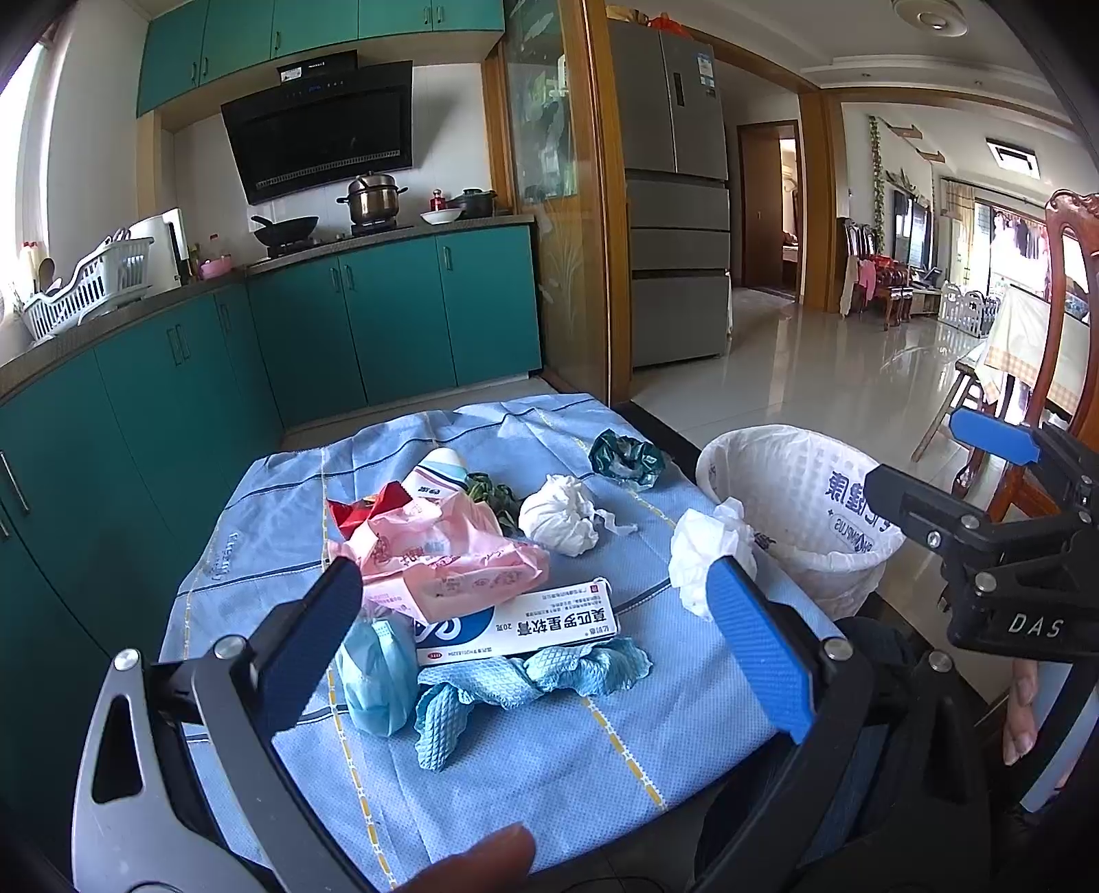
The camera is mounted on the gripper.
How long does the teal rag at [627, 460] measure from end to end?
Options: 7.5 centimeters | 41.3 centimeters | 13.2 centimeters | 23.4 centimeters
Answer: 7.5 centimeters
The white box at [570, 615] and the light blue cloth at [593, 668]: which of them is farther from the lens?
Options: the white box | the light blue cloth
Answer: the white box
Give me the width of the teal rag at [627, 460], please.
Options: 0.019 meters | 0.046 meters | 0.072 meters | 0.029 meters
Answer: 0.046 meters
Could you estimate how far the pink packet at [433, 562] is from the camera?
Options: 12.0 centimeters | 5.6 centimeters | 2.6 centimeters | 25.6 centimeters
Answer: 25.6 centimeters
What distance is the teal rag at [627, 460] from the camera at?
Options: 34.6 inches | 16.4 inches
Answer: 16.4 inches
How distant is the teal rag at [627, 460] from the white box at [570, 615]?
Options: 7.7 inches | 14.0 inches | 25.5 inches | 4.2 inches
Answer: 7.7 inches
